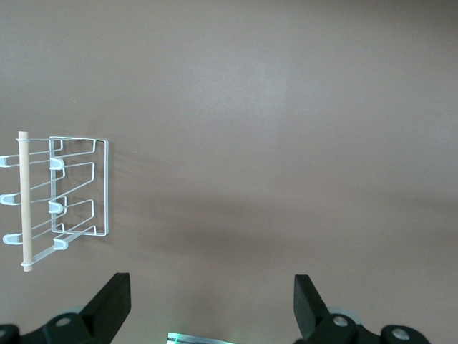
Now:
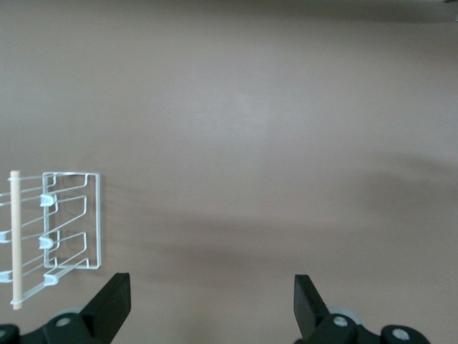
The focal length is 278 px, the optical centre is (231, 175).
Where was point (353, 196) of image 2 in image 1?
[368, 176]
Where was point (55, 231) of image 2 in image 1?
[62, 197]
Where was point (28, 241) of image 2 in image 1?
[36, 205]
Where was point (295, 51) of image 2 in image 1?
[321, 17]
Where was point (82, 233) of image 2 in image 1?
[90, 200]
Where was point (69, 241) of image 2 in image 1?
[76, 207]
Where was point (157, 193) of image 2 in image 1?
[167, 163]
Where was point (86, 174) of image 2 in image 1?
[95, 140]
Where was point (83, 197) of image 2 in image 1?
[91, 163]
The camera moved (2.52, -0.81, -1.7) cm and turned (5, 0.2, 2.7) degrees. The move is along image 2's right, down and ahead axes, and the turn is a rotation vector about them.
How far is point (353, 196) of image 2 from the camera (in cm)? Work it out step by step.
In image 1: (368, 176)
Lens distortion: small
With the camera's turn undone = (368, 176) rotated by (-5, -0.2, -2.7) degrees = (368, 194)
Shift in x = 368 - 353 = 15 px
Pixels from centre = 368 - 231 = 137 px
Depth = (focal length * move right - pixels from centre * move ahead) / shift = (278 * 2.52 - 137 * (-1.7)) / 15 = (700.56 - (-232.9)) / 15 = 933.46 / 15 = 62.2 cm
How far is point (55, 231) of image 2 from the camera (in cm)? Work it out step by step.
In image 1: (62, 197)
Lens distortion: small
With the camera's turn undone = (62, 197) rotated by (-5, -0.2, -2.7) degrees = (60, 230)
Shift in x = 60 - 55 = 5 px, too small to triangulate
Depth by eye: about 65.8 cm
